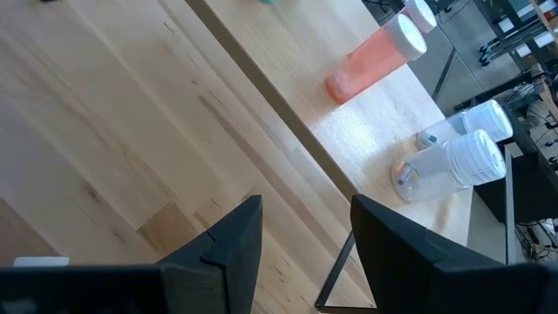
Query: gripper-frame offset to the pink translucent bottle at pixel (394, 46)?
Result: 5.3 cm to the right, 5.9 cm up, 7.9 cm forward
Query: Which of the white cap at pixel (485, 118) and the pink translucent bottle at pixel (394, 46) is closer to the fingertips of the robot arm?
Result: The pink translucent bottle
